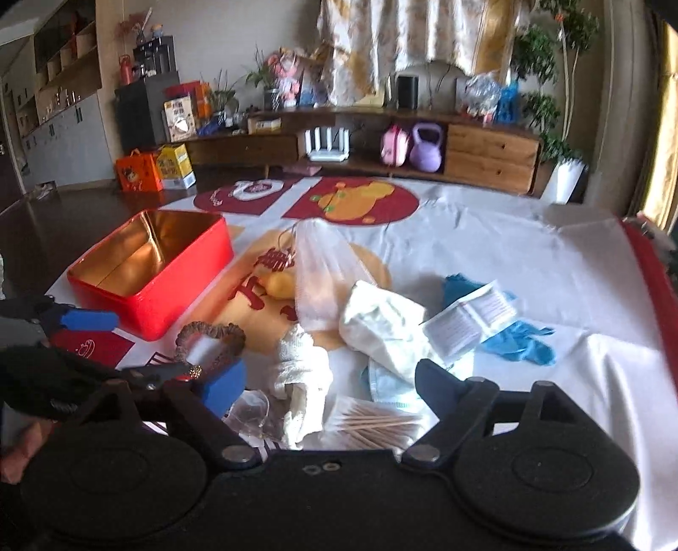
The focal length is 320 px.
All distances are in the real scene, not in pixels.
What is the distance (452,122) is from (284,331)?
1543 millimetres

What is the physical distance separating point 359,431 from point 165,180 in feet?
7.840

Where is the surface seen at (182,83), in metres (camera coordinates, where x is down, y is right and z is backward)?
(-1.652, -1.206, -1.933)

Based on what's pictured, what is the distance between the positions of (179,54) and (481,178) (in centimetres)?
239.4

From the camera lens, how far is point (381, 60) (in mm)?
1443

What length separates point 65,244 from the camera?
161.8 cm

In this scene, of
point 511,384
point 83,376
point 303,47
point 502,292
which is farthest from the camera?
point 303,47

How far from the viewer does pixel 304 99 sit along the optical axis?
5.861 ft

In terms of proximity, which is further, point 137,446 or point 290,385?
point 290,385

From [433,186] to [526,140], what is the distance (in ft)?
3.836

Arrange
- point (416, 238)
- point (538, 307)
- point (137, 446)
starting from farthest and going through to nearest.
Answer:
1. point (416, 238)
2. point (538, 307)
3. point (137, 446)

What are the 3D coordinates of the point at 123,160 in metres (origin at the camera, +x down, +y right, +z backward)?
(-1.043, -1.688, -1.991)

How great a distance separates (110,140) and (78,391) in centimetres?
304.8

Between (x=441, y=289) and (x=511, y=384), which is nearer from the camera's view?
(x=511, y=384)

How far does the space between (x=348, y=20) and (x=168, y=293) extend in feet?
6.102

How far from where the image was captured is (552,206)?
1.749 ft

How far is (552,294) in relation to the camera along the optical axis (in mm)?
343

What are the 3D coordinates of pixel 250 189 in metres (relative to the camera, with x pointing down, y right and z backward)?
(-0.209, -0.171, -0.624)

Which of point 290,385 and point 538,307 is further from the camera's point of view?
point 538,307

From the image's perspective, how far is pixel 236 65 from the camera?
1.767 m

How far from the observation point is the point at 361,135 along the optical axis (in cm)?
186.2

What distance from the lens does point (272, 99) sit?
1701mm

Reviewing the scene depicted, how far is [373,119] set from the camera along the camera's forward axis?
179.1 cm
